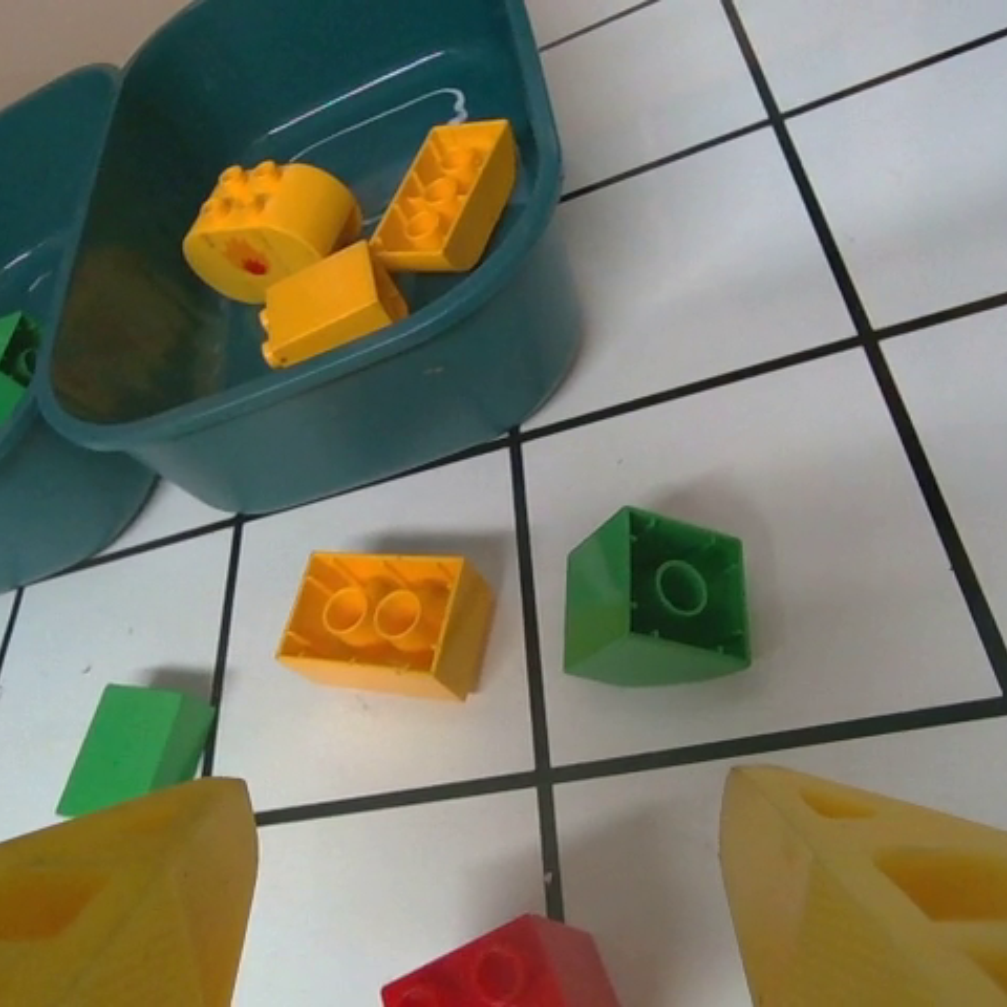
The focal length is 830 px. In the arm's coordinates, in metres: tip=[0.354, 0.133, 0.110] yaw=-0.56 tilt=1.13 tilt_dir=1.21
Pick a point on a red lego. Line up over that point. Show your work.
Red lego: at (496, 970)
Spot straight below the gripper: (678, 940)
Gap right in the image: about -0.024 m
Gap up in the image: about -0.008 m
Image right, in the arm's axes = (cos(yaw), sin(yaw)) = (cos(-0.56), sin(-0.56)) = (0.847, -0.531)
Image up, in the arm's axes = (-sin(yaw), cos(yaw)) = (0.531, 0.847)
Move = gap right * image right + gap up * image up = -0.024 * (0.847, -0.531) + (-0.008) * (0.531, 0.847) = (-0.025, 0.006) m
Target = tip + move = (0.354, 0.133) + (-0.025, 0.006) = (0.329, 0.139) m
Distance to move = sqrt((-0.025)^2 + 0.006^2) = 0.026 m
Lined up before moving (within 0.02 m)? 0.026 >= 0.02, so no
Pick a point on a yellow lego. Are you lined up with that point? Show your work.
Yellow lego: at (384, 617)
Spot straight below the gripper: (678, 940)
Gap right in the image: about -0.058 m
Gap up in the image: about 0.075 m
Image right, in the arm's axes = (cos(yaw), sin(yaw)) = (cos(-0.56), sin(-0.56)) = (0.847, -0.531)
Image up, in the arm's axes = (-sin(yaw), cos(yaw)) = (0.531, 0.847)
Move = gap right * image right + gap up * image up = -0.058 * (0.847, -0.531) + 0.075 * (0.531, 0.847) = (-0.009, 0.094) m
Target = tip + move = (0.354, 0.133) + (-0.009, 0.094) = (0.345, 0.227) m
Distance to move = sqrt((-0.009)^2 + 0.094^2) = 0.094 m
Lined up (within 0.02 m)? 0.094 >= 0.02, so no
